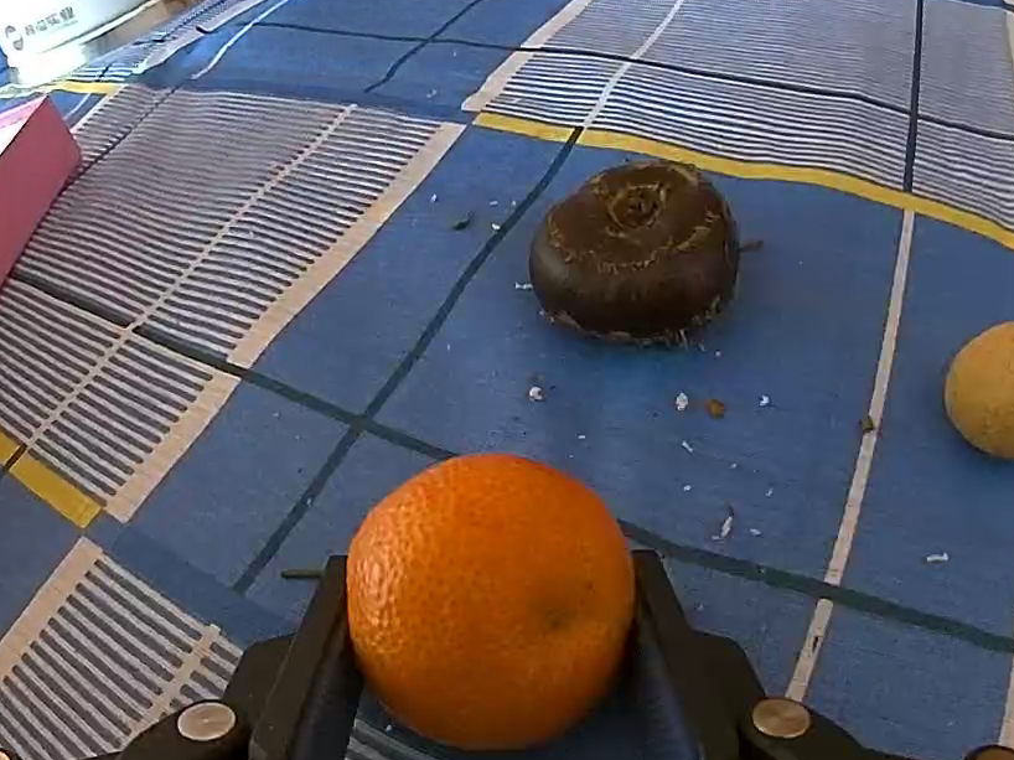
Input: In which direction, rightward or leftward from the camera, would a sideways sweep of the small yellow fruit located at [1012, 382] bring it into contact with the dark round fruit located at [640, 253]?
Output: leftward
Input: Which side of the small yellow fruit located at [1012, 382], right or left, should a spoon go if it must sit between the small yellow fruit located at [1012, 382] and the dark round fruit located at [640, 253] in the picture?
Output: left
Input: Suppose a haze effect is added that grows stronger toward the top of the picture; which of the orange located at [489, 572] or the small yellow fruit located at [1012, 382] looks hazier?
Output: the small yellow fruit
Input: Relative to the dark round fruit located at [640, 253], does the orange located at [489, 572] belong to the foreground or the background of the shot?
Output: the foreground
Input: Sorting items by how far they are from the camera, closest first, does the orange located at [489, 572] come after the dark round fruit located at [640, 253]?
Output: no
